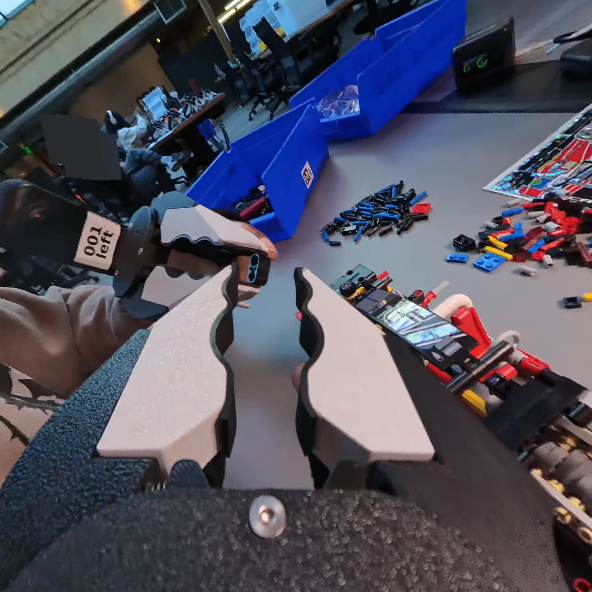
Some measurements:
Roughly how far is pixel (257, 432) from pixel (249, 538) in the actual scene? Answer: Approx. 233 mm.
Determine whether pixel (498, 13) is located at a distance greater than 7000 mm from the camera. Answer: No.
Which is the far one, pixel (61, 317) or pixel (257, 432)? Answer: Pixel (61, 317).
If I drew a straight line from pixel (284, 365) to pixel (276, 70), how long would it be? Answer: Approx. 4693 mm.
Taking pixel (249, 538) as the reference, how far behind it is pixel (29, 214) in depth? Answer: Approx. 139 mm.
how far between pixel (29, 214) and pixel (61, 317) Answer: Approx. 231 mm.
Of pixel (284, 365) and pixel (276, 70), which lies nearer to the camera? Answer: Pixel (284, 365).
